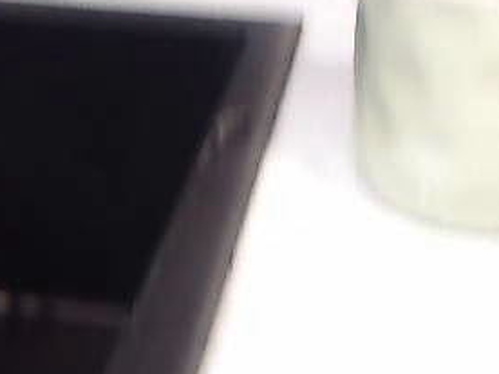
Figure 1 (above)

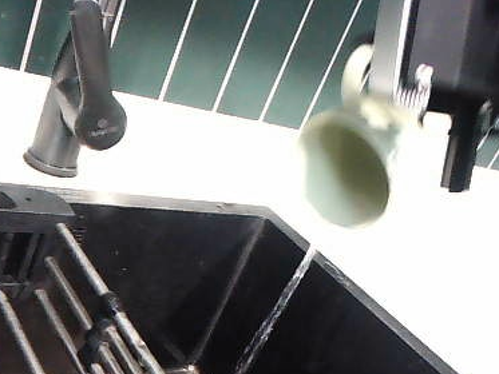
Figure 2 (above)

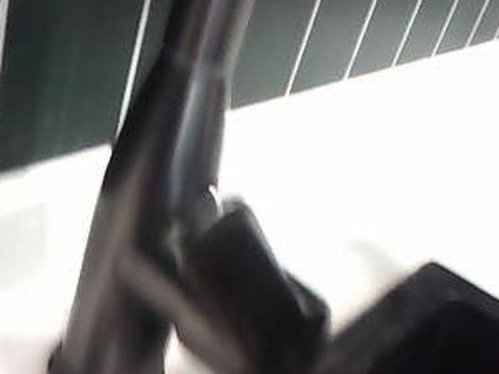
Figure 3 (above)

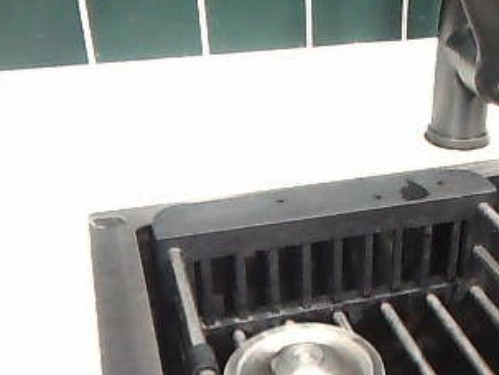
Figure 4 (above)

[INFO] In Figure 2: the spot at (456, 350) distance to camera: 547 millimeters.
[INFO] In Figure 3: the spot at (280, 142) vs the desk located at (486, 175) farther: The desk located at (486, 175).
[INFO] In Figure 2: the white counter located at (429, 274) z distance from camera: 694 millimeters.
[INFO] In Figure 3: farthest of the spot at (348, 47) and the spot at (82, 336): The spot at (348, 47).
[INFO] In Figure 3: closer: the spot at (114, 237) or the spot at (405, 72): The spot at (114, 237).
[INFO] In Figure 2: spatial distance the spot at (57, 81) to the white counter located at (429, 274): 450 millimeters.
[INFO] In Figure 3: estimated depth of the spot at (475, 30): 721 millimeters.
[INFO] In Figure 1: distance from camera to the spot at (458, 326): 248 millimeters.
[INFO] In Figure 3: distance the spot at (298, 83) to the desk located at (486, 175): 217 millimeters.
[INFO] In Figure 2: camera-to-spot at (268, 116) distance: 778 millimeters.
